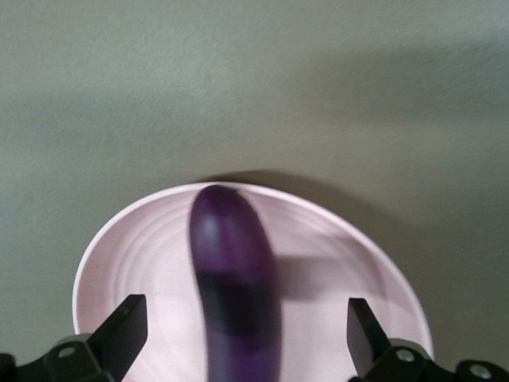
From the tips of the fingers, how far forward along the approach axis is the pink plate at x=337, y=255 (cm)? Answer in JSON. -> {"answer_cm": 0.6}
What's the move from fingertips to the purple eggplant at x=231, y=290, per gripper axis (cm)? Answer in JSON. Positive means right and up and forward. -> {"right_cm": -0.5, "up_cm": 2.4, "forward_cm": -2.6}
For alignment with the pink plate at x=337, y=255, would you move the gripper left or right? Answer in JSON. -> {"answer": "right"}
